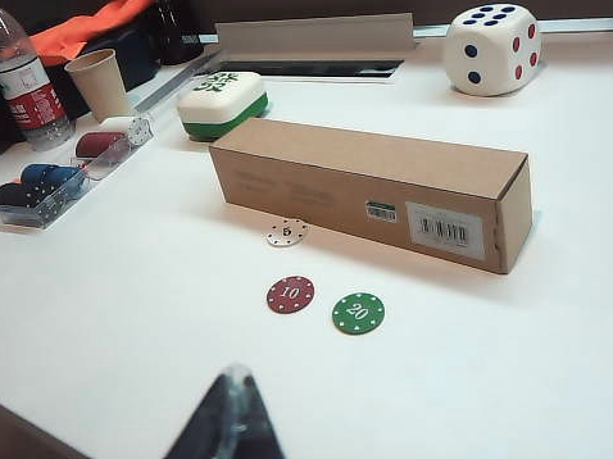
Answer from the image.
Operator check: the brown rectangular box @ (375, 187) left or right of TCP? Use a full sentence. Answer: Measured against the claw, the brown rectangular box @ (375, 187) lies right.
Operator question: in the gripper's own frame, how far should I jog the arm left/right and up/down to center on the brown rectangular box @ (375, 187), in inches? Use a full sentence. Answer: The alignment correction needed for the brown rectangular box @ (375, 187) in the gripper frame is 2.8 in to the right and 7.3 in down.
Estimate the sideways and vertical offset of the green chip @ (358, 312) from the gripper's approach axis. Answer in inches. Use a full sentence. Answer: The alignment correction needed for the green chip @ (358, 312) in the gripper's own frame is 2.1 in to the right and 9.6 in down.
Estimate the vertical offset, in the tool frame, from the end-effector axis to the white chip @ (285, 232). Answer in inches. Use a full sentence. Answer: For the arm to point straight at the white chip @ (285, 232), its up/down shift in the gripper's frame is 10.3 in down.
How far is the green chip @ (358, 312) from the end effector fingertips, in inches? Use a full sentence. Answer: Measured at the fingertips, my distance to the green chip @ (358, 312) is 13.7 in.
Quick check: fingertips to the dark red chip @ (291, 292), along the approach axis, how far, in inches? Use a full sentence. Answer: Measured along the approach axis, the fingertips are short of the dark red chip @ (291, 292) by 10.8 in.
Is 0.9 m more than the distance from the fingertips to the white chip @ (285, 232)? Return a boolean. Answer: true
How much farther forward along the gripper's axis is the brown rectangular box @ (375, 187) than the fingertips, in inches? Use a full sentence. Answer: To be level with the brown rectangular box @ (375, 187), the gripper must still advance 12.5 in.
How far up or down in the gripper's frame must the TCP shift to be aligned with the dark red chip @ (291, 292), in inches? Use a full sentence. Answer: The up/down move of the end effector in its own frame that lines it up with the dark red chip @ (291, 292) is 10.1 in down.
